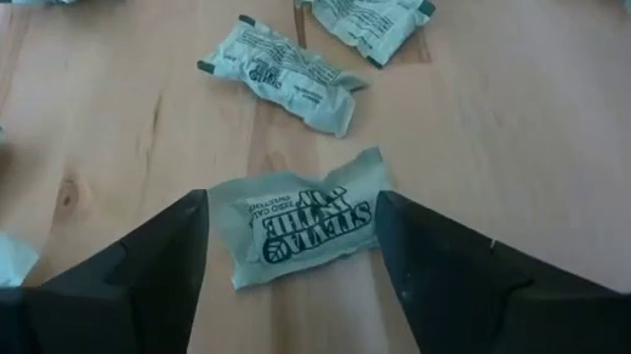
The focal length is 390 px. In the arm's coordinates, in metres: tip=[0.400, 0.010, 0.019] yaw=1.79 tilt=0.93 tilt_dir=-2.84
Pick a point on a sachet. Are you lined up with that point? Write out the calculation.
Sachet: pixel (244, 251)
Spot straight below the gripper: (295, 213)
Error right in the image ≈ -0.016 m
Error up in the image ≈ -0.010 m
Image right, in the arm's axes = (cos(yaw), sin(yaw)) = (cos(1.79), sin(1.79)) = (-0.217, 0.976)
Image up, in the arm's axes = (-sin(yaw), cos(yaw)) = (-0.976, -0.217)
Move = error right × image right + error up × image up = -0.016 × (-0.217, 0.976) + (-0.010) × (-0.976, -0.217) = (0.013, -0.013) m
New position = tip + move = (0.400, 0.010) + (0.013, -0.013) = (0.413, -0.003) m
Length of the move = √(0.013² + (-0.013)²) = 0.018 m
Lined up (within 0.02 m)? 0.018 < 0.02, so yes
